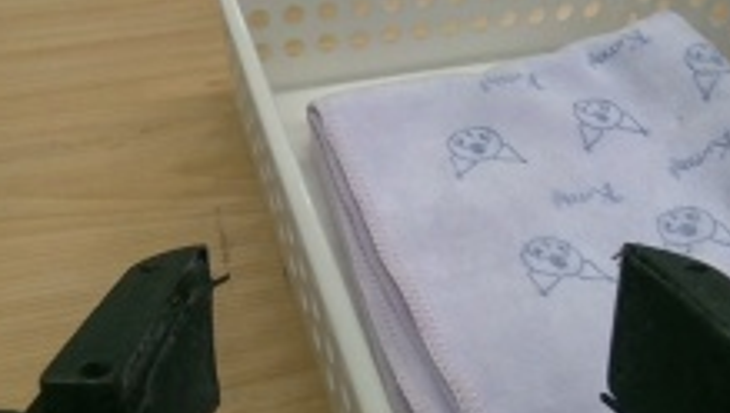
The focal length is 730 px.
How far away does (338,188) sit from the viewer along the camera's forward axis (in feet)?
0.870

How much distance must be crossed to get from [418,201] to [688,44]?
0.136 m

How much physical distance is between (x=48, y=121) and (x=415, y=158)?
6.43 inches

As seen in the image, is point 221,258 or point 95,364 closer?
point 95,364

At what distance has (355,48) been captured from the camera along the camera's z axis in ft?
1.092

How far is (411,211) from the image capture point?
0.247 m

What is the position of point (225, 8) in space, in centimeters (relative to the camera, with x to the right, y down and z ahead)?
(-4.4, -6.2, 23.1)

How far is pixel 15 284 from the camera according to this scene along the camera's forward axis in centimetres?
25.0

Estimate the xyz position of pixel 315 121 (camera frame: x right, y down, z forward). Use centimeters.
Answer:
(-2.0, -3.3, 28.4)

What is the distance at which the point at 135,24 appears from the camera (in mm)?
368

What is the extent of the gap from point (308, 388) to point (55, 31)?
238 millimetres

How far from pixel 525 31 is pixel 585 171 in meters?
0.111

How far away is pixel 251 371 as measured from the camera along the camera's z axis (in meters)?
0.232

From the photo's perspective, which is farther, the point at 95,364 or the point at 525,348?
the point at 525,348

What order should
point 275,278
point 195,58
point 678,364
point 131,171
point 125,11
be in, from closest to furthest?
point 678,364, point 275,278, point 131,171, point 195,58, point 125,11

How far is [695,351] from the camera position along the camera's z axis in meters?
0.084

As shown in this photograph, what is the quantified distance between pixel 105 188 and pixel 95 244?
0.031 m

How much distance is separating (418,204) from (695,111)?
0.390ft

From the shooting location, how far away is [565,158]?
10.78 inches

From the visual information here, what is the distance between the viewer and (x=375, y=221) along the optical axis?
244 millimetres

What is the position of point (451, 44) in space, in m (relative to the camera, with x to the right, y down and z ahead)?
(0.040, -0.075, 0.348)

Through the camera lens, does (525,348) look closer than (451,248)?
Yes

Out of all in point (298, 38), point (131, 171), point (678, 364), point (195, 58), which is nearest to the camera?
point (678, 364)
